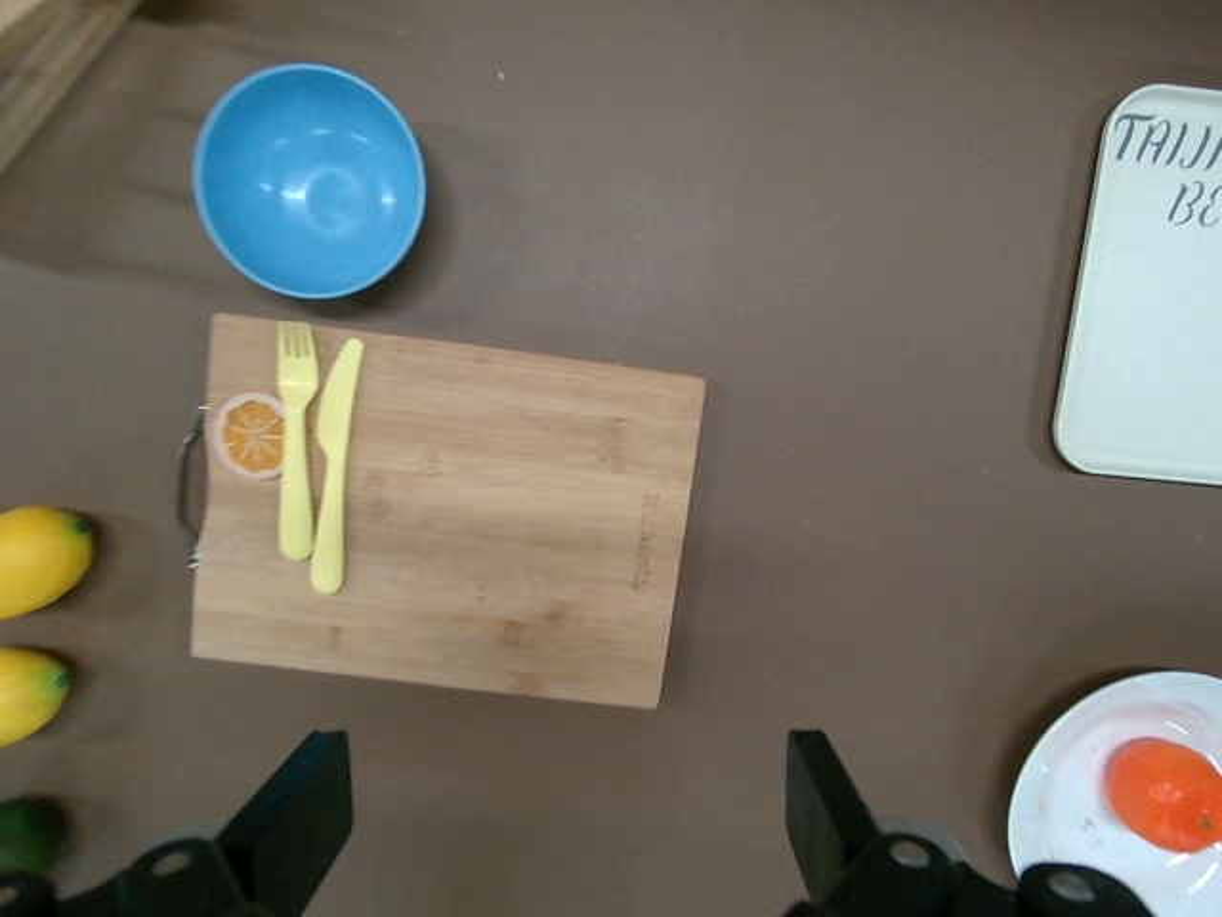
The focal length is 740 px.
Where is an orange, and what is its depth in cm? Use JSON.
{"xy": [249, 428], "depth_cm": 49.0}
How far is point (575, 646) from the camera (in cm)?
52.2
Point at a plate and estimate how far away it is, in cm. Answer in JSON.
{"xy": [1062, 820], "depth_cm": 56.2}
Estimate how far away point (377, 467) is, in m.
0.500
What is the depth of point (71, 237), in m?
0.486
